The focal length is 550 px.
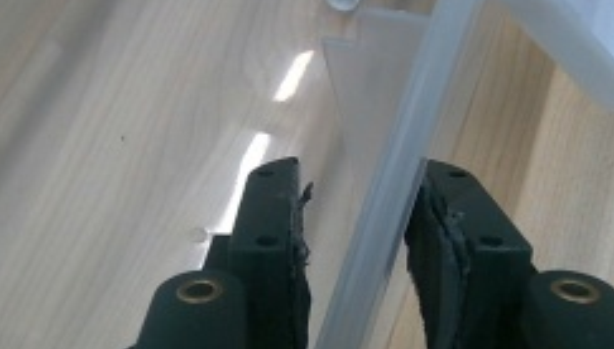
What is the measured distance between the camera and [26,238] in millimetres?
195

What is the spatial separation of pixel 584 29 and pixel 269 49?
13.6 centimetres

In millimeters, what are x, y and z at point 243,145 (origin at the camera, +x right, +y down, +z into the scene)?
(-22, -10, 198)

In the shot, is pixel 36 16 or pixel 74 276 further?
pixel 36 16

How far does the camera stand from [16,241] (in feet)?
0.641

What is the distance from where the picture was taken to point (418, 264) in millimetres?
99

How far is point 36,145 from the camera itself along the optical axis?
0.697 ft

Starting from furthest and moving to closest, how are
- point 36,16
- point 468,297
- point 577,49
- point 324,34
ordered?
point 36,16, point 324,34, point 577,49, point 468,297

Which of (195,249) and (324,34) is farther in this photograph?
(324,34)

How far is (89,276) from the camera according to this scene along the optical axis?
18.4cm

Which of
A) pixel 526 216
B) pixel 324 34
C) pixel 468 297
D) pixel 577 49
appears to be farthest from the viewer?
pixel 324 34

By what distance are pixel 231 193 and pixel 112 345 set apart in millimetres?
62

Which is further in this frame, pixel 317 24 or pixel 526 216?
pixel 317 24

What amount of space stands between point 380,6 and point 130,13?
0.104 metres

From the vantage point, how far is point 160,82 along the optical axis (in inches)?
8.51

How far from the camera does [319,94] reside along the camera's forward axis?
20.2 centimetres

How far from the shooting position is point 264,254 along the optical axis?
77mm

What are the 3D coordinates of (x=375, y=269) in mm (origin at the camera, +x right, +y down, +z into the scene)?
(11, 15, 86)

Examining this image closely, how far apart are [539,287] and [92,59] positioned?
0.670 feet

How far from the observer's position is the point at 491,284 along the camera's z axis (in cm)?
7.5

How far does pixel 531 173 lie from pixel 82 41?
0.183 metres

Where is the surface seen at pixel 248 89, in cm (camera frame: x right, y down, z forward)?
(-2.2, -3.1, 20.8)
